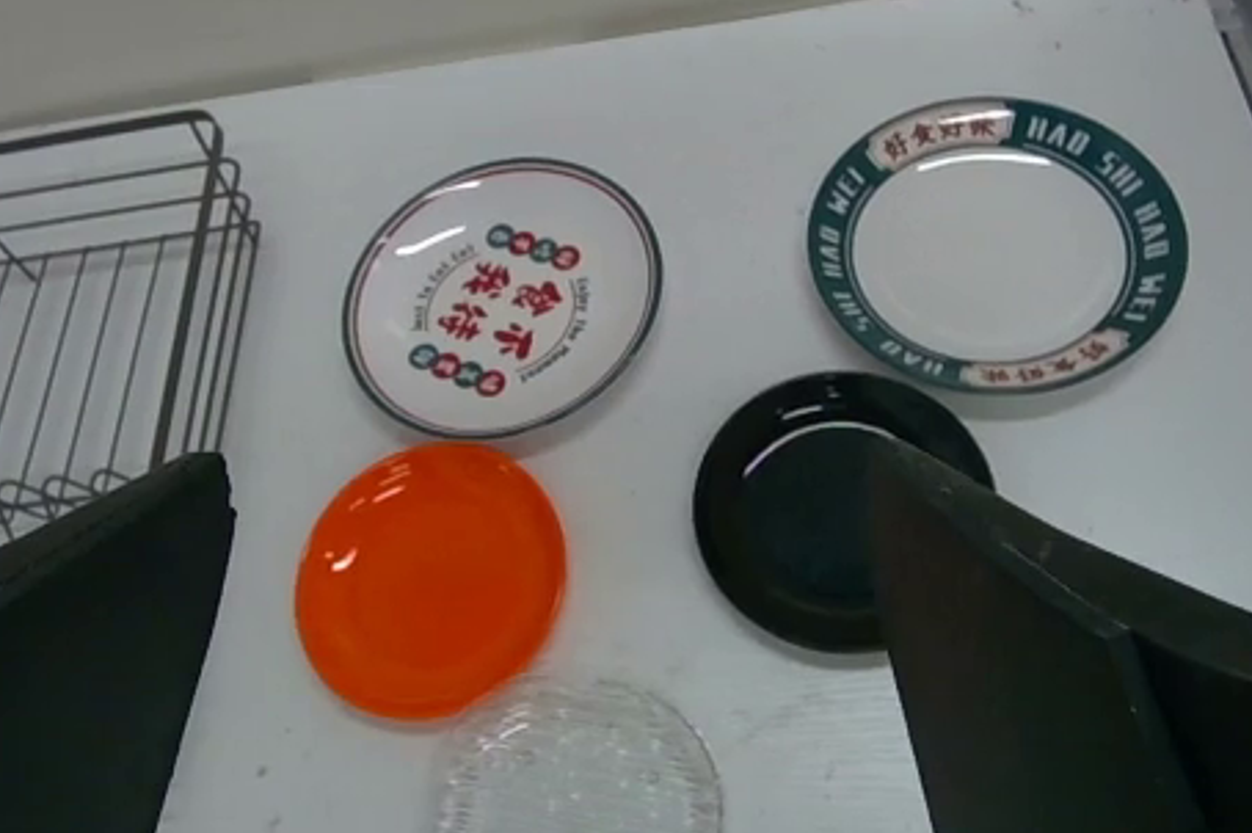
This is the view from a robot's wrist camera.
how wide would u say the orange plate @ <431, 566> is 5.9 inches
how wide the green-rimmed plate @ <996, 238> is? Around 7.9 inches across.
Tell me the distance from the viewpoint to the black plate @ <781, 497>. Somewhere near 22.4 inches.
Please report the distance between the lens and the orange plate @ <431, 566>. About 23.4 inches from the camera.
